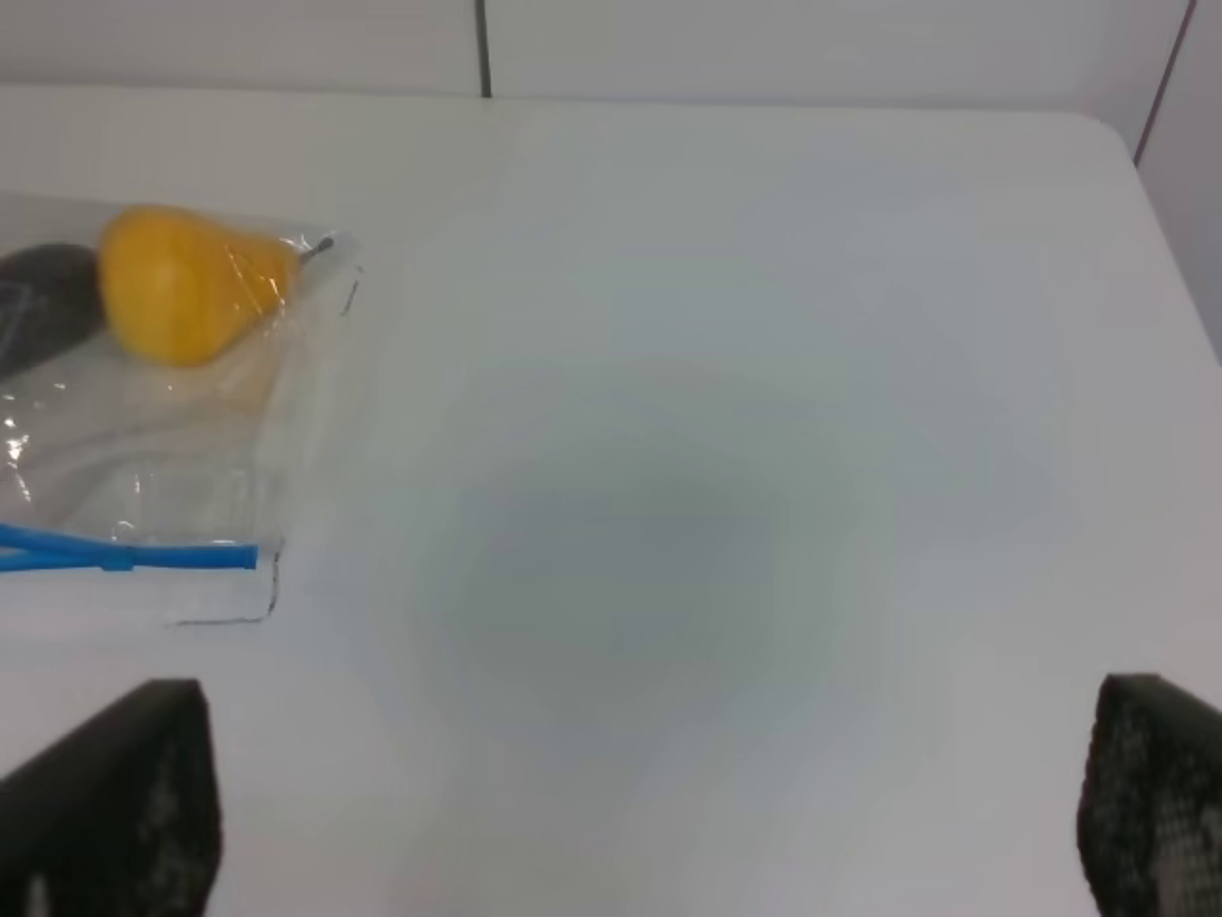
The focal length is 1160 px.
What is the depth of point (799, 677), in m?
0.432
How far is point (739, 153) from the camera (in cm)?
64.9
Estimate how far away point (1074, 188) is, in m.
0.631
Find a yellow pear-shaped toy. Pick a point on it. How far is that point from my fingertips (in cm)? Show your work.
Where the fingertips would meet: pixel (639, 750), depth ≈ 12.0 cm
Yellow pear-shaped toy: pixel (188, 281), depth ≈ 49.5 cm
Ahead = object depth - fingertip depth = 49.5 - 12.0 = 37.5 cm
Right of the fingertips ≈ -18.3 cm
Down from the fingertips ≈ -10.5 cm
Distance = √(ahead² + right² + down²) = √(37.5² + (-18.3)² + (-10.5)²) = 43.0 cm
